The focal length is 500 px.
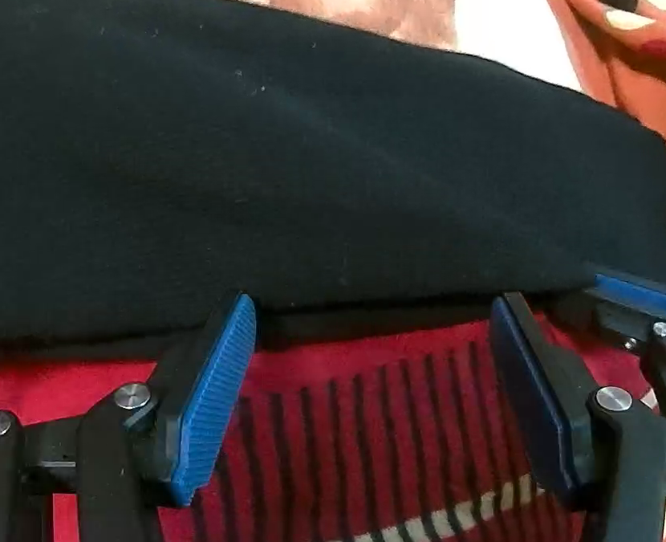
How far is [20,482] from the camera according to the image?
0.065 m

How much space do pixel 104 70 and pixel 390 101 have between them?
0.101m

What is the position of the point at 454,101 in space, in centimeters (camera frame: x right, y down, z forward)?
(4.8, -6.6, 18.1)

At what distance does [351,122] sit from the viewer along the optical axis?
6.47 inches

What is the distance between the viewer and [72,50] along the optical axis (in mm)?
122

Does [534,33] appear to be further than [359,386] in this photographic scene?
Yes

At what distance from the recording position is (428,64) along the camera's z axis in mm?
180

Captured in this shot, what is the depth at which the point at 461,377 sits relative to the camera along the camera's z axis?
0.564 feet

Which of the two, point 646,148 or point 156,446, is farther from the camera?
point 646,148

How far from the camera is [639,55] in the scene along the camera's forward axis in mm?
260

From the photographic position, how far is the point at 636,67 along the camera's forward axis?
10.46 inches

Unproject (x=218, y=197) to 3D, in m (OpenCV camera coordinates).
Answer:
(-0.032, -0.020, 0.135)

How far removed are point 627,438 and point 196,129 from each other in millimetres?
126

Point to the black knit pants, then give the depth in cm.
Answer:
(184, 158), 13.0 cm

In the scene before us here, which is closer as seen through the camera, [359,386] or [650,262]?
[359,386]

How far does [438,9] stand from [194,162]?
0.160 meters

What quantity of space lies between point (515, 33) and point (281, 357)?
8.49 inches

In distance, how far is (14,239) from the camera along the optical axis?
11.5 cm
